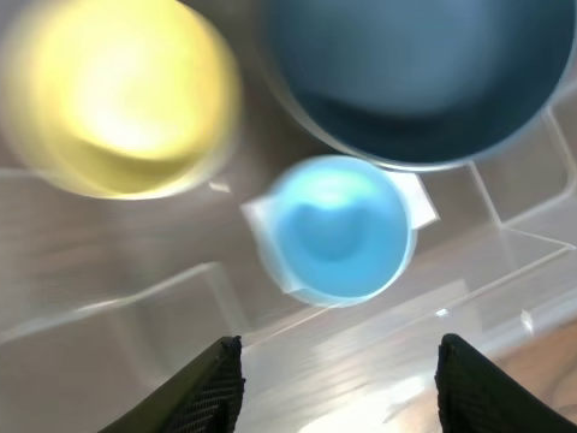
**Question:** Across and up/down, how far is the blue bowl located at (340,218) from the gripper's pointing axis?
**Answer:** The alignment correction needed for the blue bowl located at (340,218) in the gripper frame is 0.7 cm right and 5.1 cm down.

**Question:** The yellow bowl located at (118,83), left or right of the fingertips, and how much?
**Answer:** Taken left-right from the claw, the yellow bowl located at (118,83) is located 13.6 cm left.

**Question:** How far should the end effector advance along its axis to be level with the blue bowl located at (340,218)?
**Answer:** The axial distance from the jaws to the blue bowl located at (340,218) is 17.9 cm.

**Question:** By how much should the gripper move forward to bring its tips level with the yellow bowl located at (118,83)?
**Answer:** Along where the gripper points, the separation between its tips and the yellow bowl located at (118,83) is 18.9 cm.

